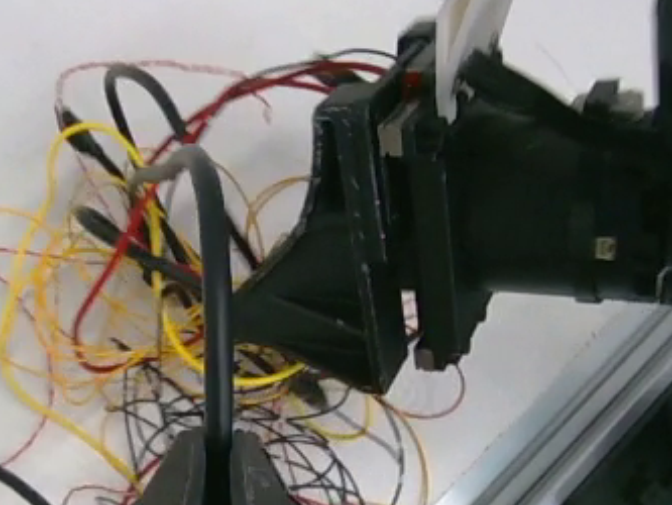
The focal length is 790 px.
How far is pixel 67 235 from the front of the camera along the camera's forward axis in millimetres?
415

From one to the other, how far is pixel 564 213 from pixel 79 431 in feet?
0.870

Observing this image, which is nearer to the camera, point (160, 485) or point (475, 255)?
point (160, 485)

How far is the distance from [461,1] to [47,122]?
29.4 centimetres

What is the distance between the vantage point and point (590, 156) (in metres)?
0.229

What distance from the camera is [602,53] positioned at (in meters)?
0.552

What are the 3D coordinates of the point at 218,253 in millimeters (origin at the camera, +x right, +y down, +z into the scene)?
(-22, 0, 140)

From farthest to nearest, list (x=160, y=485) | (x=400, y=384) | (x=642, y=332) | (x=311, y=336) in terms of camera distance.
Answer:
1. (x=642, y=332)
2. (x=400, y=384)
3. (x=311, y=336)
4. (x=160, y=485)

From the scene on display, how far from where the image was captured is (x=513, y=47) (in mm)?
536

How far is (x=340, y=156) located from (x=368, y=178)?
0.010 meters

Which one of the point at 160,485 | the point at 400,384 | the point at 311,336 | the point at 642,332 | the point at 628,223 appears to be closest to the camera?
the point at 160,485

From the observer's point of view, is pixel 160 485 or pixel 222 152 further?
pixel 222 152

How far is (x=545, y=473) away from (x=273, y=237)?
201 mm

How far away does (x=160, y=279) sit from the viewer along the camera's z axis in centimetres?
41.0

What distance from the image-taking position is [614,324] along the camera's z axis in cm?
49.1

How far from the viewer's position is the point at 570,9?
1.831ft

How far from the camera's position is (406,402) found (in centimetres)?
43.9

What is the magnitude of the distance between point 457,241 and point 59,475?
0.812 ft

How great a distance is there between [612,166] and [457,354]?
0.242ft

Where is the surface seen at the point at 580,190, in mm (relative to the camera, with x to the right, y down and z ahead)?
(64, -16, 228)

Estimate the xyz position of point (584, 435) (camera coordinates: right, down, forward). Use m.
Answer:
(0.139, 0.104, 0.461)

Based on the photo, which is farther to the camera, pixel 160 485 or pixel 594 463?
pixel 594 463

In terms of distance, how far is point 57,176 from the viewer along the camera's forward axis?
1.395 ft
